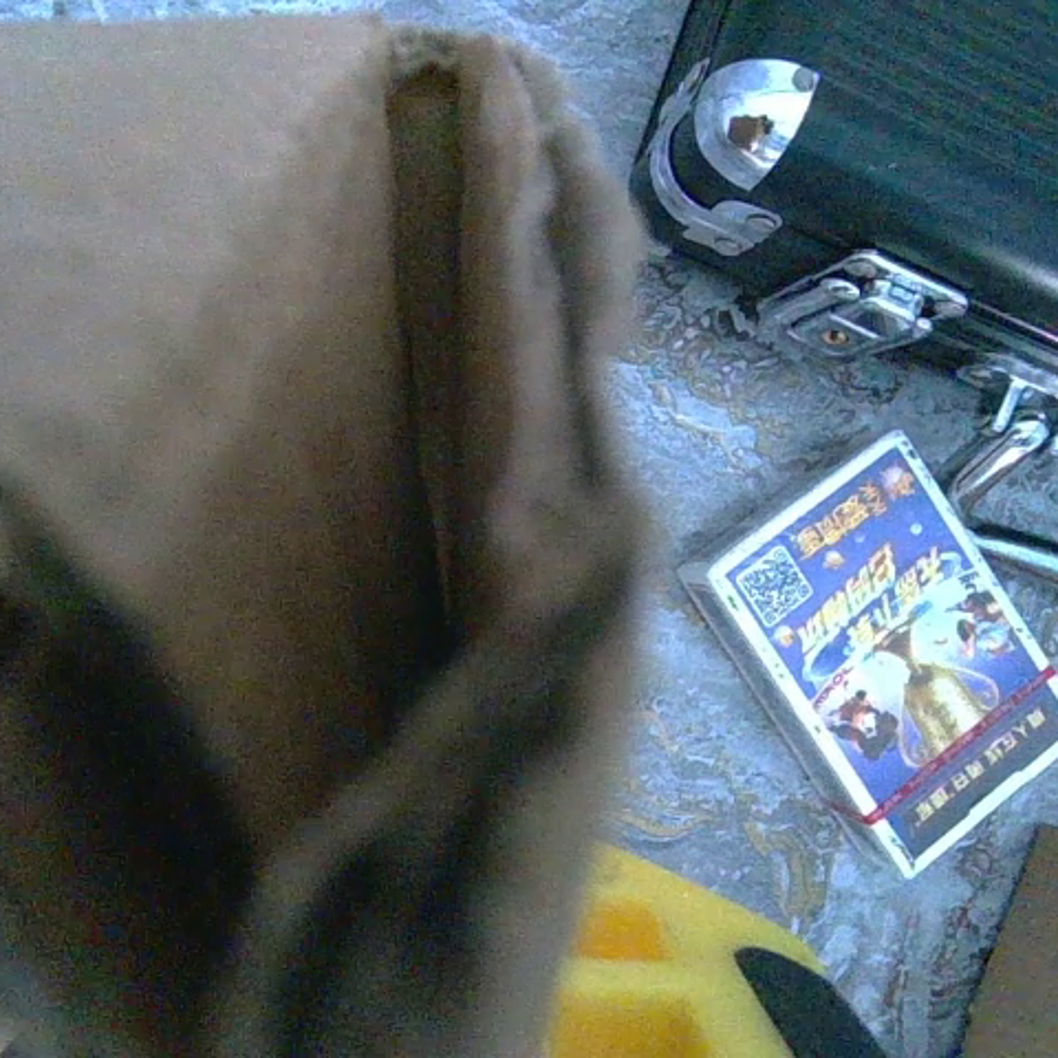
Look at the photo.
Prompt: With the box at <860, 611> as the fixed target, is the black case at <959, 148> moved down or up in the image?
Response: down

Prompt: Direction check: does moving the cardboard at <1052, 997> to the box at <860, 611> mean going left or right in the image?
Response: left

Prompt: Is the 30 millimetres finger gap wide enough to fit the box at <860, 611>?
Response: no

